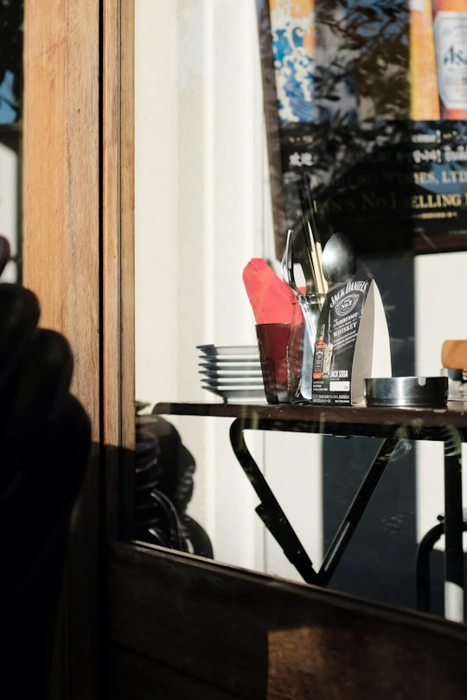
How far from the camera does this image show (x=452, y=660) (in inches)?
38.1

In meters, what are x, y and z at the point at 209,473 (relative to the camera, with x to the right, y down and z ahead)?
(-0.03, 0.17, 1.51)

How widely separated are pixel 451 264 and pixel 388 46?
0.42 meters

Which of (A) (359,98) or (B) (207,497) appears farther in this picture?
(A) (359,98)

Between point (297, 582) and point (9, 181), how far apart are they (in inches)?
109

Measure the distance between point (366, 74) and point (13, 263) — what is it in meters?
1.89

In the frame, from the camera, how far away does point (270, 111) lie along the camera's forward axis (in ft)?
5.91

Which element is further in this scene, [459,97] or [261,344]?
[459,97]

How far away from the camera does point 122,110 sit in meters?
1.56

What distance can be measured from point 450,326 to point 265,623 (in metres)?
0.72

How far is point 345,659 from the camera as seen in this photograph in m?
1.09

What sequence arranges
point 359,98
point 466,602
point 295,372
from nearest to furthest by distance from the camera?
point 466,602 < point 295,372 < point 359,98

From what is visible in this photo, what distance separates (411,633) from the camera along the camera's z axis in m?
1.02

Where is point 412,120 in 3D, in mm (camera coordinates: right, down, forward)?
(338, -435, 2034)

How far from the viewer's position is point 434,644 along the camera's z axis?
3.24 ft

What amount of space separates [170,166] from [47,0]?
29 centimetres

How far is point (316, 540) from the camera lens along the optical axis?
1.33m

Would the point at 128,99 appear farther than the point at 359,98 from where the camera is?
No

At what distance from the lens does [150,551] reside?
1451 millimetres

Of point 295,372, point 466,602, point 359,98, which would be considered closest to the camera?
point 466,602

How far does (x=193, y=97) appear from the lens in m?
1.65

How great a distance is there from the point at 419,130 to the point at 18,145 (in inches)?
74.0

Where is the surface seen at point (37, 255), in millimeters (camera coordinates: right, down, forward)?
(-281, -137, 1599)
